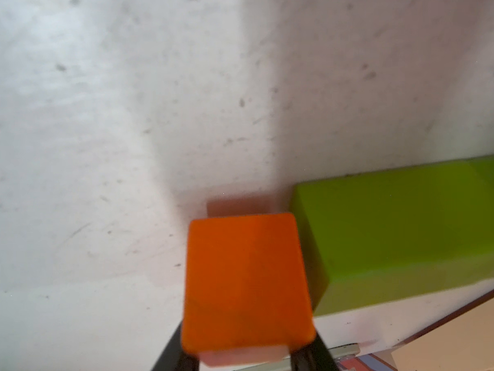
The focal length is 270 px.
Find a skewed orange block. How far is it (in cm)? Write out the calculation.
Pixel: (246, 310)
Edge pixels: (185, 293), (307, 285)
Apparent size = √((307 − 185)² + (293 − 285)²) = 122 px
Physical size ≈ 3.1 cm
Distance from the camera = focal length × physical size ÷ apparent size = 270 × 3.1 ÷ 122 = 6.9 cm
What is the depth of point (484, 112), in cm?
8.0
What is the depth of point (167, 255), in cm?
10.6
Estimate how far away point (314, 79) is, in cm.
6.2
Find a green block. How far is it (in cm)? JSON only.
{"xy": [404, 232], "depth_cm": 7.5}
